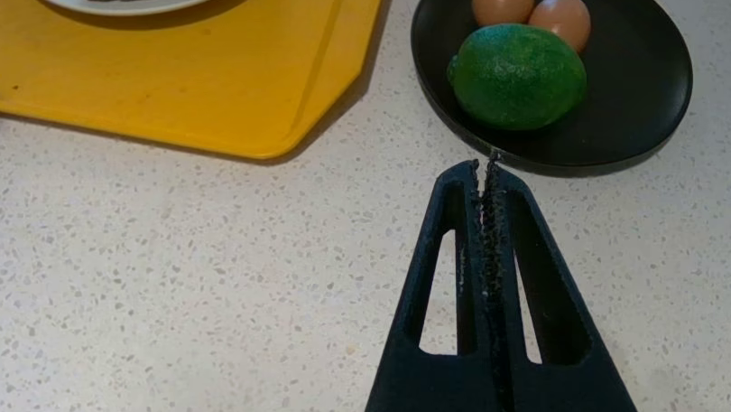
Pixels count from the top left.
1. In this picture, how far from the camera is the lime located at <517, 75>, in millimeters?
Approx. 331 mm.
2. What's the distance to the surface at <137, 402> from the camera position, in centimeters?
Approx. 31 cm.
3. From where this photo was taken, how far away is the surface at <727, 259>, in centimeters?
Approx. 35 cm.
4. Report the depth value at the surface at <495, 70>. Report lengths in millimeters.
Approx. 336 mm.
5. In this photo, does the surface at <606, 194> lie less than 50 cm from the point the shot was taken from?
Yes.
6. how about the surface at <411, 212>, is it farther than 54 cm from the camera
No.
